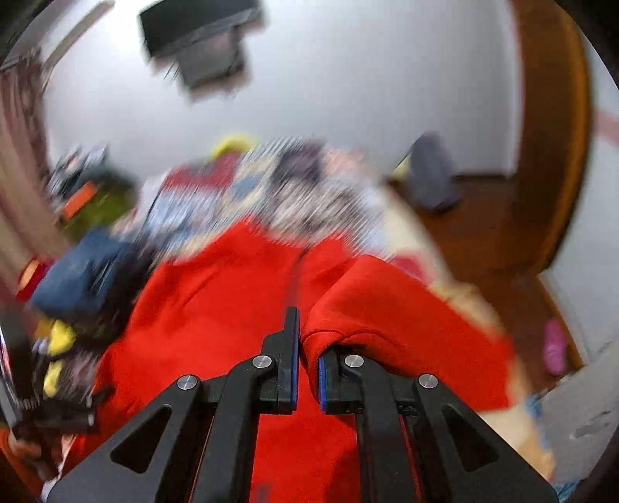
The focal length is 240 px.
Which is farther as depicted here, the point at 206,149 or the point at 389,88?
the point at 206,149

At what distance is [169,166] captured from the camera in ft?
4.634

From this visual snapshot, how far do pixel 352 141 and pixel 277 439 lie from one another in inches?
59.57

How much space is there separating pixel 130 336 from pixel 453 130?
1.896 metres

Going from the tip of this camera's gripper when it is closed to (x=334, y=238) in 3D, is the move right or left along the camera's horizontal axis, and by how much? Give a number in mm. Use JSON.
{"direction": "right", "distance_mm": 52}

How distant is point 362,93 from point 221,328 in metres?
1.420

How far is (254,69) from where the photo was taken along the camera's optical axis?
1.026 meters

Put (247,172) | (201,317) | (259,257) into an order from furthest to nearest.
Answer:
(247,172) → (259,257) → (201,317)

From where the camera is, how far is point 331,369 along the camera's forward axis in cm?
7.5

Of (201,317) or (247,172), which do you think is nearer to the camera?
(201,317)

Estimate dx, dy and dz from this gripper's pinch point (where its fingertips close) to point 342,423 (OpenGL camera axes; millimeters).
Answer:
(40, -137, -71)

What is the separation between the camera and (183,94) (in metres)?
1.081

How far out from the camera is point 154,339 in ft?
0.967

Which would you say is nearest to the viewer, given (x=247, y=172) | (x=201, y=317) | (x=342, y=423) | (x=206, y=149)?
(x=342, y=423)

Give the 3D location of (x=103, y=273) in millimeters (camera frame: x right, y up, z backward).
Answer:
(-349, -30, -309)

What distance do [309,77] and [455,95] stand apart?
0.965m

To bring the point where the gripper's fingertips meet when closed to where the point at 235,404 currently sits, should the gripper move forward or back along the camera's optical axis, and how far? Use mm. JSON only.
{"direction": "back", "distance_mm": 74}

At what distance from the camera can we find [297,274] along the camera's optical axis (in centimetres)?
36.8

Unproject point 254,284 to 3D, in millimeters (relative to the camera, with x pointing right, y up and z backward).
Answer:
(-72, -42, -355)

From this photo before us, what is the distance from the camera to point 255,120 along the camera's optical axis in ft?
4.112

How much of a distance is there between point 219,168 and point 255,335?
2.056ft

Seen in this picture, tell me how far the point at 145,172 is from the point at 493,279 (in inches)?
89.10

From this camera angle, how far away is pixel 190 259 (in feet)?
1.266

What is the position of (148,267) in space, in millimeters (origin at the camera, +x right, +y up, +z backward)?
(-328, -23, -433)

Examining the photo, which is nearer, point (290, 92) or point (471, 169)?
point (290, 92)

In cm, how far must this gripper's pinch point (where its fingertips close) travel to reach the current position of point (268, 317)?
20.3

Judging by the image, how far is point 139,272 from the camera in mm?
390
